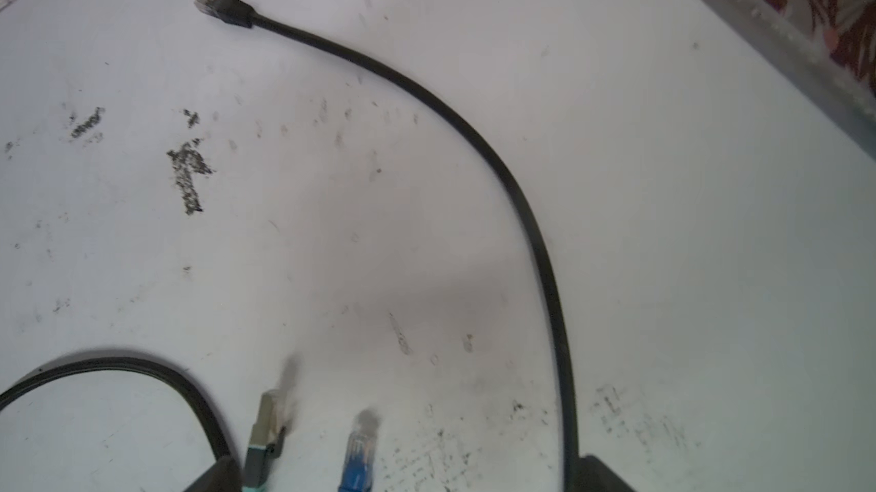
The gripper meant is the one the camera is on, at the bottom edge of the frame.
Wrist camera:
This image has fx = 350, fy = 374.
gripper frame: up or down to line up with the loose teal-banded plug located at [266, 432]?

Down

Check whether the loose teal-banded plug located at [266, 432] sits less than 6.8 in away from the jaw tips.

Yes

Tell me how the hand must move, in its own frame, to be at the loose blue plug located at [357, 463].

Left: 0.8 in / down: 2.0 in / forward: 1.6 in

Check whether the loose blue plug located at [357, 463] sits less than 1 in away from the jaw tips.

No

